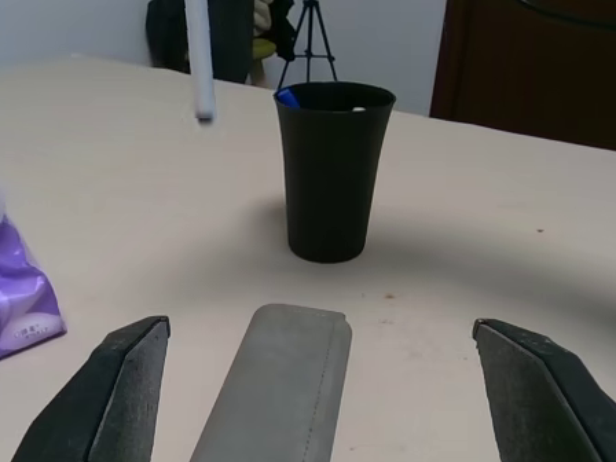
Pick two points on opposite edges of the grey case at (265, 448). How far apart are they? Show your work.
Actual span ≈ 5.7 cm
Edge pixels: (201, 437), (329, 459)
Span in the image = √((329 − 201)² + (459 − 437)²) = 130 px
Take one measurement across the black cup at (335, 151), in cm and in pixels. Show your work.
Actual span ≈ 13.1 cm
Edge pixels: (335, 83), (335, 261)
Span in the image = 261 − 83 = 178 px
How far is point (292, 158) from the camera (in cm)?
36.5
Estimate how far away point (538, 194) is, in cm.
49.4
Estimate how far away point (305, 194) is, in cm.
37.2
